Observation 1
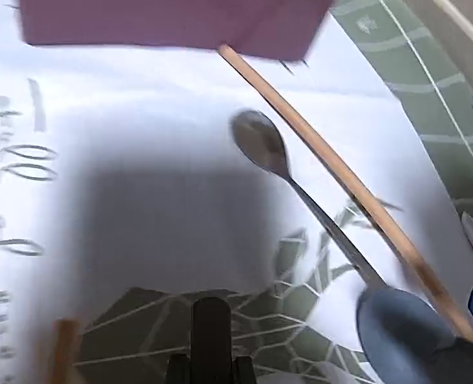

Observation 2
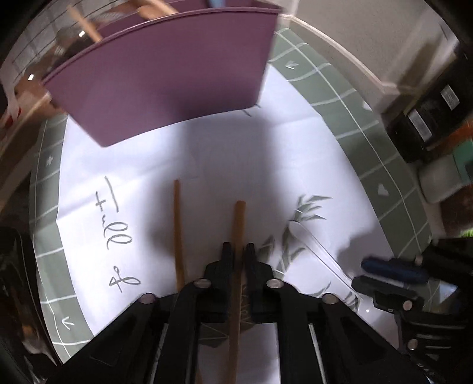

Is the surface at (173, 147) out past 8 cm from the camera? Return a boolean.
True
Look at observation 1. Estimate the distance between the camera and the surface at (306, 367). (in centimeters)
13.7 cm.
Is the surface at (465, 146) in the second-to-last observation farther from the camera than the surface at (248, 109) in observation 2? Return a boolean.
True
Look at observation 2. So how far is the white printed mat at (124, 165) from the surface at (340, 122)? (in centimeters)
22.9 cm.
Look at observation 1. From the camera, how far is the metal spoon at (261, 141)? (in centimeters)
19.5 cm.
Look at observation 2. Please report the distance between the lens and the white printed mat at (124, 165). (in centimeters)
14.2 cm.
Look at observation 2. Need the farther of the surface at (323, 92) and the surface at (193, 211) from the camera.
The surface at (323, 92).
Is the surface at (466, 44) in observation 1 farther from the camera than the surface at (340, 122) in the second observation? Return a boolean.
True
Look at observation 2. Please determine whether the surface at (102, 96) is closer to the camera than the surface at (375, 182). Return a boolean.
True
